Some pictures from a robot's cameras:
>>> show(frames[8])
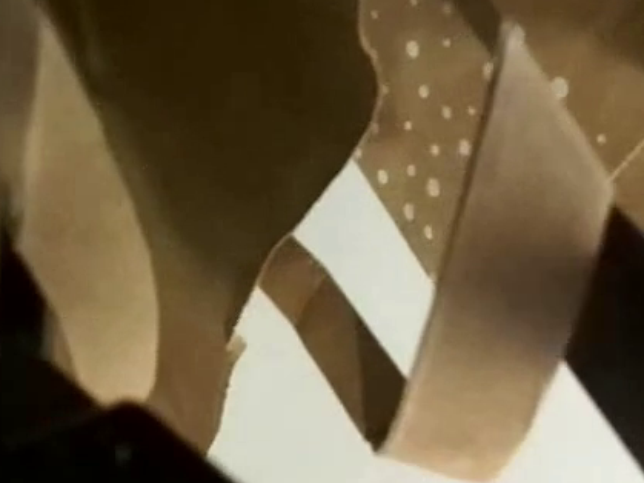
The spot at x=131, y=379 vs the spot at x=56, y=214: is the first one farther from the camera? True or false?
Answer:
true
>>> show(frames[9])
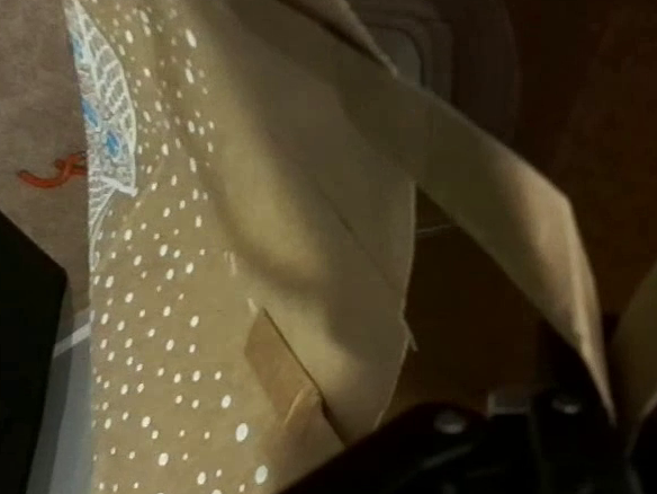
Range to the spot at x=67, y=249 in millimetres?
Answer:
approximately 1810 mm
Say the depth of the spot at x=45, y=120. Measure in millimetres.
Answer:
approximately 1670 mm
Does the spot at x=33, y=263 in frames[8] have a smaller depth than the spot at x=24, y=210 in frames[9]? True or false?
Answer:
true
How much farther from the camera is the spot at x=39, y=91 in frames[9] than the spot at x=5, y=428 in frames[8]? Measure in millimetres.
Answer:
1543 mm
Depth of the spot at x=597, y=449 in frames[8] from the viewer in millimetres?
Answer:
approximately 637 mm
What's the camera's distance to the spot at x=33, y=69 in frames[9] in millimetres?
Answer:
approximately 1619 mm
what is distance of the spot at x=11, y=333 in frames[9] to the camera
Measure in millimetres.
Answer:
approximately 1561 mm
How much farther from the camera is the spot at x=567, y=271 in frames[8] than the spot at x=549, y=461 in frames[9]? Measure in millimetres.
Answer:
55 mm
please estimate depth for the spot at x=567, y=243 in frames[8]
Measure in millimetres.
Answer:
approximately 156 mm
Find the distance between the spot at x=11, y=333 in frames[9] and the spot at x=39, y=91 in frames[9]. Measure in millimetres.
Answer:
approximately 453 mm
